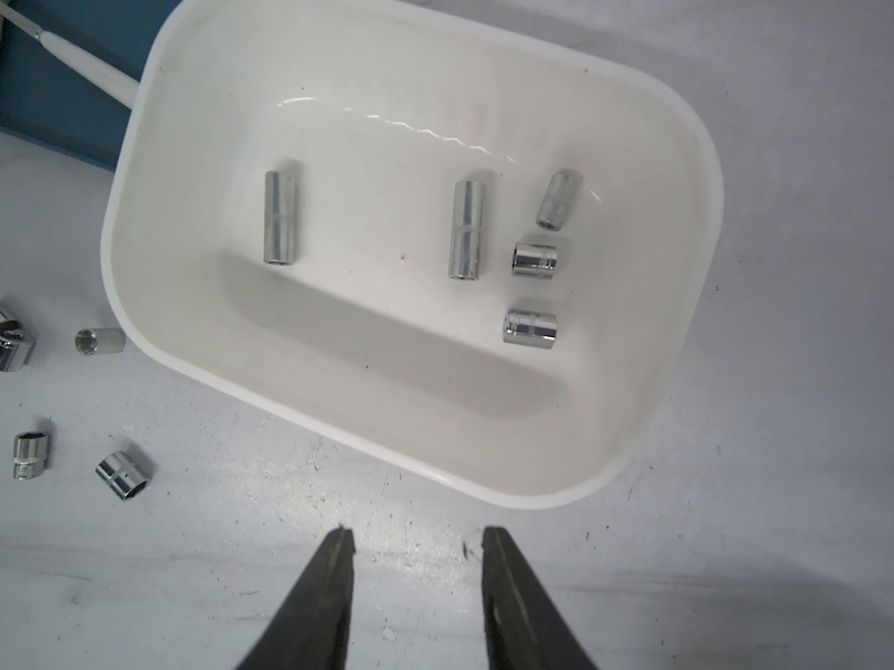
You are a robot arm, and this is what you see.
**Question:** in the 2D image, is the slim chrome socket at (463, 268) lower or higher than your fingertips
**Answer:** Higher

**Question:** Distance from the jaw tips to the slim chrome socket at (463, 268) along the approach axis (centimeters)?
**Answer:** 13.6 centimeters

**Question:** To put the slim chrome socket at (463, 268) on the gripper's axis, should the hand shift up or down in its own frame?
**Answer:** Up

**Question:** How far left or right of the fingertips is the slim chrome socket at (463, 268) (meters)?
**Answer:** Right 0.022 meters

